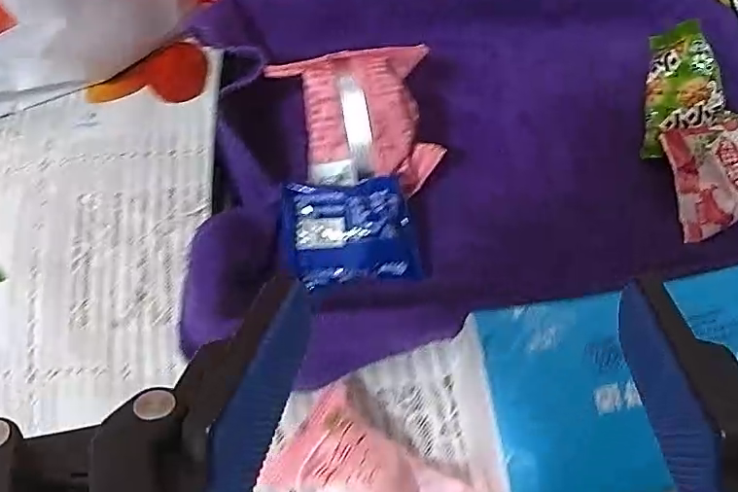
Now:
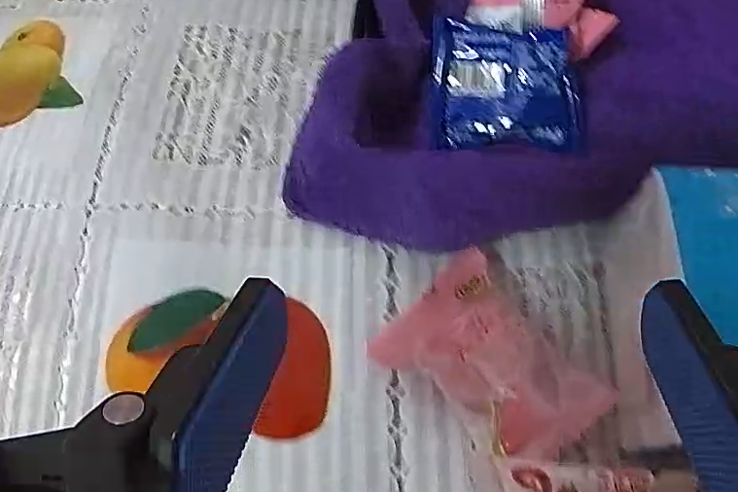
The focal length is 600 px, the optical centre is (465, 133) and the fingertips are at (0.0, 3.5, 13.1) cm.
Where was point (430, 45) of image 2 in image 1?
[279, 205]
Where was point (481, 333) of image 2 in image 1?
[346, 456]
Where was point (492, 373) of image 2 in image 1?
[360, 487]
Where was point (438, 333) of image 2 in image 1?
[312, 460]
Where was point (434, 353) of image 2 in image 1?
[311, 477]
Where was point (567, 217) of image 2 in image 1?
[416, 340]
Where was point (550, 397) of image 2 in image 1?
out of view
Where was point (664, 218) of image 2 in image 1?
[478, 359]
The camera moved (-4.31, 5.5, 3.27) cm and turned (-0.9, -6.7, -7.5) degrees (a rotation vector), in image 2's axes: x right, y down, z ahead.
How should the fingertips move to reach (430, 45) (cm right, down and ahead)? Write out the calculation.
Same point in image 1: (279, 205)
Lens distortion: small
Corrected for the turn = (279, 205) rotated by (0.9, 6.7, 7.5) degrees = (347, 174)
Parallax in y = 174 − 45 = 129 px
Pixels from centre = 174 − 133 = 41 px
Depth = (focal length × move down − pixels from centre × move ahead) / parallax = (600 × 5.5 − 41 × 3.27) / 129 = (3300 − 134.07) / 129 = 3165.93 / 129 = 24.5 cm
Right of the camera = (x − centre x) × depth / focal length = (430 − 465) × 24.5 / 600 = -1.4 cm
Down from the camera = (y − centre y) × depth / focal length = (45 − 133) × 24.5 / 600 = -3.6 cm
Offset = (right, down, depth) − fingertips = (-1.4, -3.6, 24.5) − (0.0, 3.5, 13.1) = (-1.4, -7.1, 11.4) cm
Between the fingers? no
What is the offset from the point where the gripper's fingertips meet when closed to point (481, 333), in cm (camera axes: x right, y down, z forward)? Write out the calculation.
Same point in image 1: (346, 456)
Lens distortion: too large to triangulate
Estimated depth ≈ 18.2 cm
Right of the camera ≈ 0.5 cm
Down from the camera ≈ 6.3 cm
Offset = (right, down, depth) − fingertips = (0.5, 6.3, 18.2) − (0.0, 3.5, 13.1) = (0.5, 2.8, 5.1) cm
Between the fingers? no
